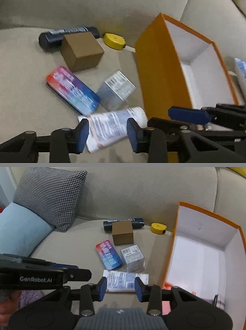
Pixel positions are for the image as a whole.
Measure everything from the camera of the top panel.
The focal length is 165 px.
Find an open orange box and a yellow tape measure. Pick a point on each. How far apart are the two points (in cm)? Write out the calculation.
Open orange box: pixel (162, 68), depth ≈ 28.8 cm
Yellow tape measure: pixel (114, 40), depth ≈ 37.2 cm
Gap across the image ≈ 11.0 cm
Depth gap = 37.2 - 28.8 = 8.4 cm
Total distance = √(gap across the image² + depth gap²) = √(11.0² + 8.4²) = 13.8 cm
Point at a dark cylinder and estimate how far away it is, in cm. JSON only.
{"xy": [52, 38], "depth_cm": 28.0}
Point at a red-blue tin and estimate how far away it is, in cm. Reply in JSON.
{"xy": [72, 90], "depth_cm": 25.5}
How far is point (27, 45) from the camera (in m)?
0.285
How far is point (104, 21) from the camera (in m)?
0.375
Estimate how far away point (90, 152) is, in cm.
23.3
